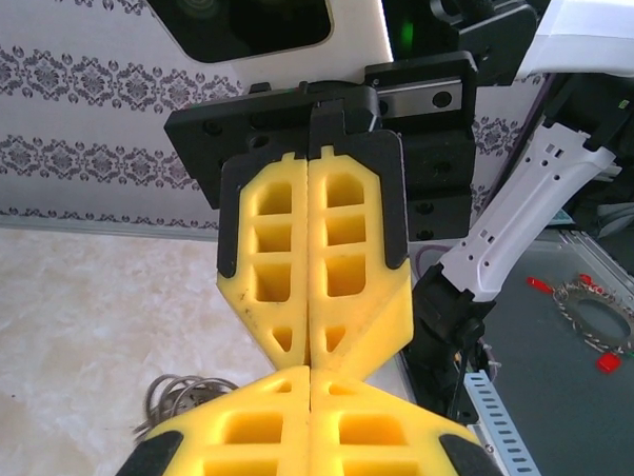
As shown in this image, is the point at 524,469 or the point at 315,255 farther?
the point at 524,469

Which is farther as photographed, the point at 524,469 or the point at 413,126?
the point at 524,469

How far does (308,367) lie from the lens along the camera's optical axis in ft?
0.295

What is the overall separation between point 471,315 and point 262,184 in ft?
1.408

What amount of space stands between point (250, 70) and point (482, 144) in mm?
705

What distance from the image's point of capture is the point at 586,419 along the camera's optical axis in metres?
0.551

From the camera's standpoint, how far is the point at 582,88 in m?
0.385

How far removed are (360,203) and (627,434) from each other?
0.641 m

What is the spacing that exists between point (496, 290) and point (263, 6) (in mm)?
437

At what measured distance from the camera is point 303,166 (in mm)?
116

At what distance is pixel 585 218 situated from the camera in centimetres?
125.6

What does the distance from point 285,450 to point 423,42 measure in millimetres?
196

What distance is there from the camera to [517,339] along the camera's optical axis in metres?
0.642

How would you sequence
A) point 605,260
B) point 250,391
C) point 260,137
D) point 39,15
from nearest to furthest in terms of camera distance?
point 250,391
point 260,137
point 39,15
point 605,260

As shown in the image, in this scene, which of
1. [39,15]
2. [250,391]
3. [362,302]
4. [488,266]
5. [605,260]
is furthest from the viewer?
[605,260]

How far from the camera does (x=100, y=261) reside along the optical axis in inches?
23.35

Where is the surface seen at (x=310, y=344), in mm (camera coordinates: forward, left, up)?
(101, 2, -26)

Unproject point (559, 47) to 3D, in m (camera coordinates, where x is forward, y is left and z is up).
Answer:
(0.268, -0.156, 0.122)

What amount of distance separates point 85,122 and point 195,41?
2.010 ft

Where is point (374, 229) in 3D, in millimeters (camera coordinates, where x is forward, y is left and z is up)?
(105, -14, 2)

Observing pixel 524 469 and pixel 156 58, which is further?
pixel 156 58

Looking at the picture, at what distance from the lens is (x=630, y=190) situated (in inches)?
53.31

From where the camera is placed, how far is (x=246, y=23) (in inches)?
4.17
